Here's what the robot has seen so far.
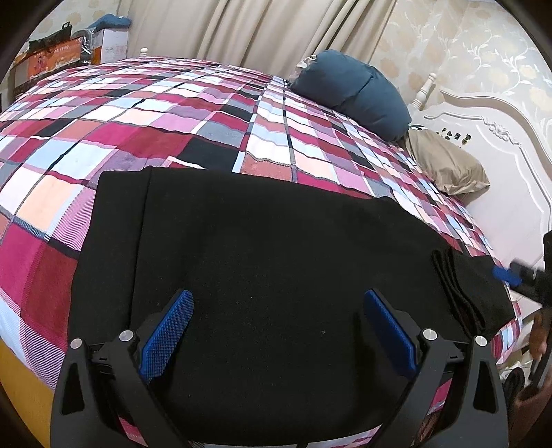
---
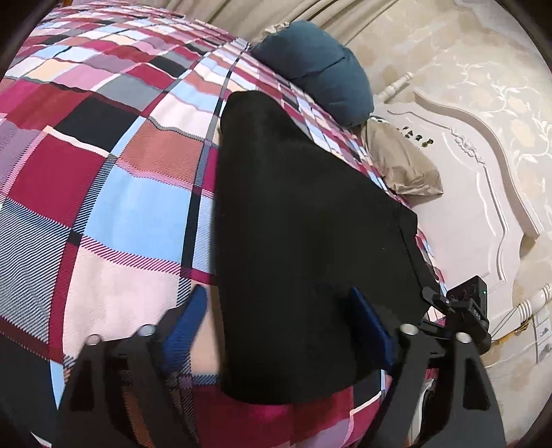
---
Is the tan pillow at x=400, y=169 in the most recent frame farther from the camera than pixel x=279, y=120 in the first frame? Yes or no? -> Yes.
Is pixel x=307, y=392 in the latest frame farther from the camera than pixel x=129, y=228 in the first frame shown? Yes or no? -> No.
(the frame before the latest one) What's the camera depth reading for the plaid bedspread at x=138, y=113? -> 22.4 cm.
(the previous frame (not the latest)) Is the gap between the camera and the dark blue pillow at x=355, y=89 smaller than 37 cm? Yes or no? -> No.
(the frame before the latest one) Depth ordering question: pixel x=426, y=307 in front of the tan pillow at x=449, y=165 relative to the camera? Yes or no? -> Yes.
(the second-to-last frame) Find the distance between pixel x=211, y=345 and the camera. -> 9.2 cm.
